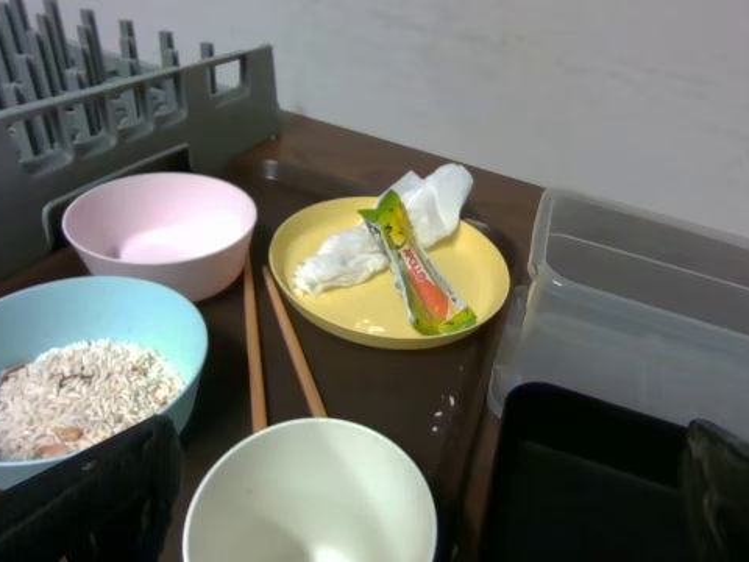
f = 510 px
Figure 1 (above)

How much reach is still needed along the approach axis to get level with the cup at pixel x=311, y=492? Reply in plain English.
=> Roughly 0.085 m ahead of the tips.
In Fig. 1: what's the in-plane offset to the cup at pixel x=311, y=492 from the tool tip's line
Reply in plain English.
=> 0.048 m left and 0.100 m down to line up with the cup at pixel x=311, y=492.
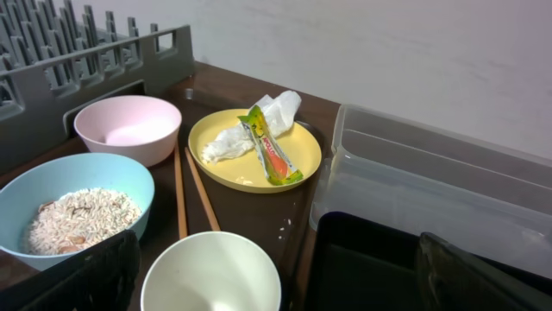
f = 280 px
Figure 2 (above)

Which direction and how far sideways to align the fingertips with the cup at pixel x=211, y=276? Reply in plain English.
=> Just about 0.048 m left.
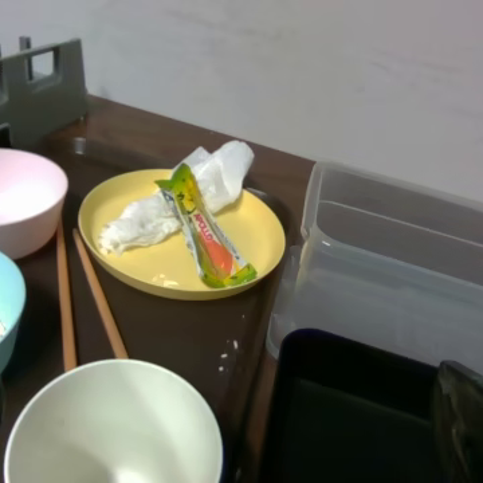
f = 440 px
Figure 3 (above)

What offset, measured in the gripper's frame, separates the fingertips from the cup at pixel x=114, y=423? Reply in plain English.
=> You'd move 0.047 m left, 0.098 m down and 0.083 m forward.
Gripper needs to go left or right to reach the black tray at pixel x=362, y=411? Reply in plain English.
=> Right.
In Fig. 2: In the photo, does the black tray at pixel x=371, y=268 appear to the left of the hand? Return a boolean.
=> False
